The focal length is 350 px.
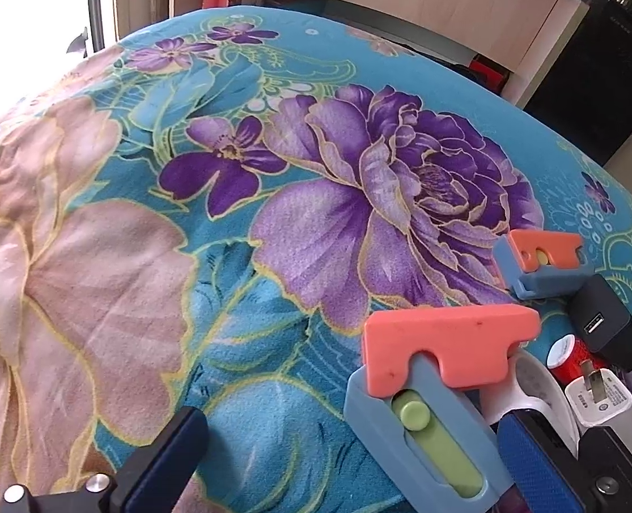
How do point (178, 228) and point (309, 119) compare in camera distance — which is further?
point (309, 119)

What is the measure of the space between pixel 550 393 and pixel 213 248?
0.544ft

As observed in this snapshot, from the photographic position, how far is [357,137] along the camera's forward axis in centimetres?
21.0

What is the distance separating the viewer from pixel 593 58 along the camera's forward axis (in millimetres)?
702

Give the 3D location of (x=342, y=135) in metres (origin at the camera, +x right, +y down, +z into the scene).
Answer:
(0.015, -0.076, 0.209)

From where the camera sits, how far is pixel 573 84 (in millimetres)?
807

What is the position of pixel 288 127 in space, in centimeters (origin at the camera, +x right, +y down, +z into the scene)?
(-1.8, -8.0, 20.4)

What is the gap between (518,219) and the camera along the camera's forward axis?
0.200 meters

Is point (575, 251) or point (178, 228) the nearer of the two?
point (178, 228)

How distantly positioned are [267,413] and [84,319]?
0.278 ft

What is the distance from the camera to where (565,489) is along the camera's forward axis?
0.052 meters

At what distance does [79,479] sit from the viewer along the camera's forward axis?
0.086 meters

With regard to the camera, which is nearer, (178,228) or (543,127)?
(178,228)

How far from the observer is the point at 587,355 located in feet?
0.436

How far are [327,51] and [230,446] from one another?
1.028 feet

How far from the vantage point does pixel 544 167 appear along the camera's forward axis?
24.1cm

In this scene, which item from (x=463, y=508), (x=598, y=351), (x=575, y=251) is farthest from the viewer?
(x=575, y=251)

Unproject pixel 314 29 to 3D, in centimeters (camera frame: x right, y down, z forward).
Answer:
(-0.7, -24.1, 31.1)

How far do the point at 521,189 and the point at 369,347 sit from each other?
0.185 m

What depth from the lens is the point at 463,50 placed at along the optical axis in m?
1.176

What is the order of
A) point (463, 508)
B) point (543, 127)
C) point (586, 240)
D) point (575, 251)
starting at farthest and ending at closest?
point (543, 127) → point (586, 240) → point (575, 251) → point (463, 508)

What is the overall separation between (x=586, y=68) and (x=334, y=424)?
4.111 feet

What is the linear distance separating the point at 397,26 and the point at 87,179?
1.558m
